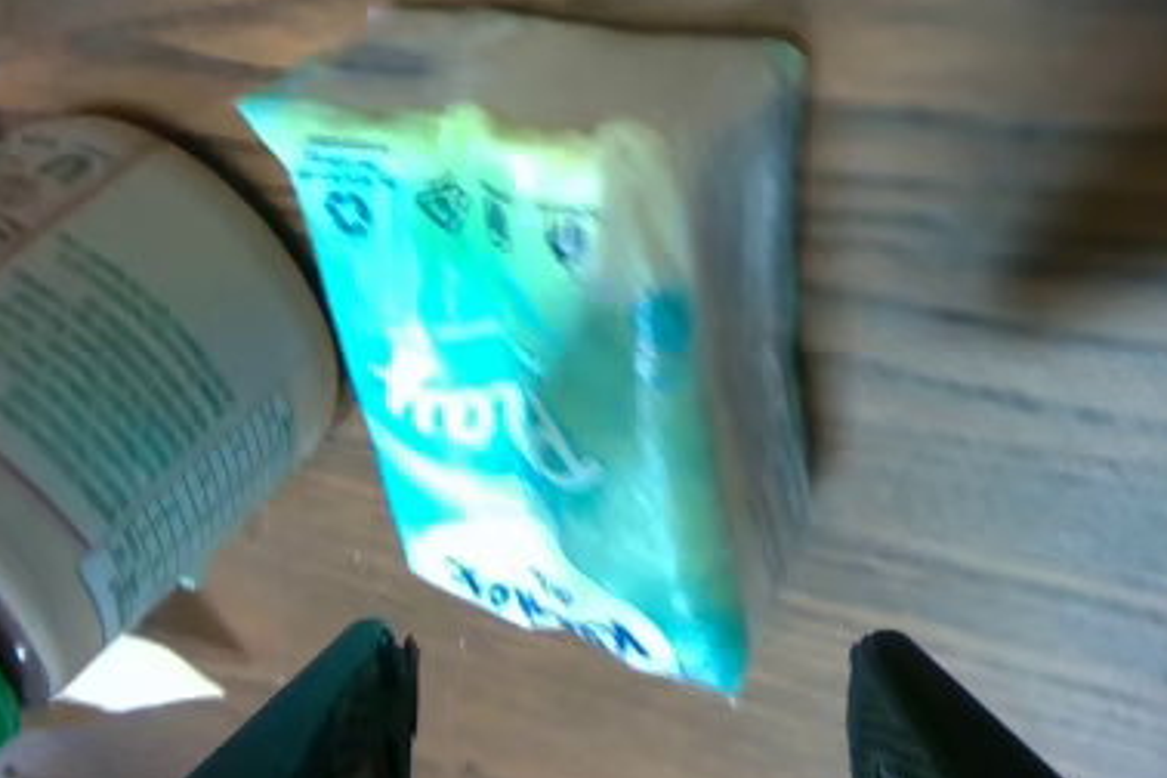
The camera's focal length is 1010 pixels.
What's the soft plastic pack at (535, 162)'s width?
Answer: 0.048 m.
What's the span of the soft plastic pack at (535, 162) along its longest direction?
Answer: 0.069 m.
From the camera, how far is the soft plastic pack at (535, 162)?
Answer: 0.086 m.
